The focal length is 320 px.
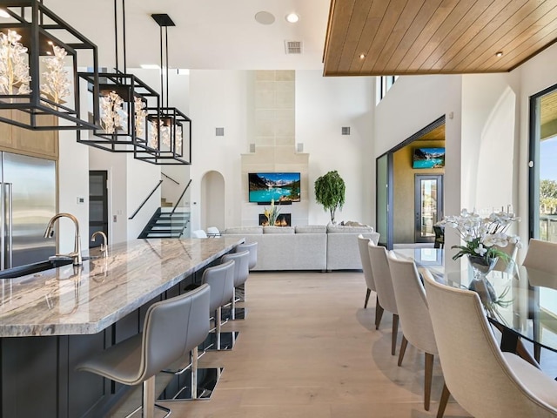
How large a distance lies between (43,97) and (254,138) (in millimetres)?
8207

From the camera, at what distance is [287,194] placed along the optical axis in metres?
9.58

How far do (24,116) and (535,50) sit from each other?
19.9ft

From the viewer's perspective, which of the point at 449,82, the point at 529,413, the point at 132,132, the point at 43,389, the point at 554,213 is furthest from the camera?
the point at 449,82

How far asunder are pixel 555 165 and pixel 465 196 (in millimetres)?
973

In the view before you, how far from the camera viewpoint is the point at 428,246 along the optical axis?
9.32 m

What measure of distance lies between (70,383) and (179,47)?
390 cm

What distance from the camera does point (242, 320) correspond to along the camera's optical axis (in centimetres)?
352

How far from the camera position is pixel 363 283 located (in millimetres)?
5066

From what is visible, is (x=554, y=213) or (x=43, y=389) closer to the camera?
(x=43, y=389)

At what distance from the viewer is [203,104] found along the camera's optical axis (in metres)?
10.1

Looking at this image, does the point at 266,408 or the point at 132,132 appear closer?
the point at 266,408

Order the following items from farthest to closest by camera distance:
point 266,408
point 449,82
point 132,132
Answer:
point 449,82 > point 132,132 > point 266,408

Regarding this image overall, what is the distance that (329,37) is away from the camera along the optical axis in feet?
10.2

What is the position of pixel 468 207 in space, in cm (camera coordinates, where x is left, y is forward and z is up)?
(-255, 432, 2)

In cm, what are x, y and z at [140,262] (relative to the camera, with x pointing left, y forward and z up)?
(100, 235, -39)

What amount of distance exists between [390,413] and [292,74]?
30.7 feet

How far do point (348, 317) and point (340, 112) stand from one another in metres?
7.84

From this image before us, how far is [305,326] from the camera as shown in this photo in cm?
333

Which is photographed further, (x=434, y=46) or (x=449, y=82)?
(x=449, y=82)

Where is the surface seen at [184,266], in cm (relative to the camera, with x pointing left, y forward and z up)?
(63, 217, -39)

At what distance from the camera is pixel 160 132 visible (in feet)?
12.0

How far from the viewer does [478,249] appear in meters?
2.29
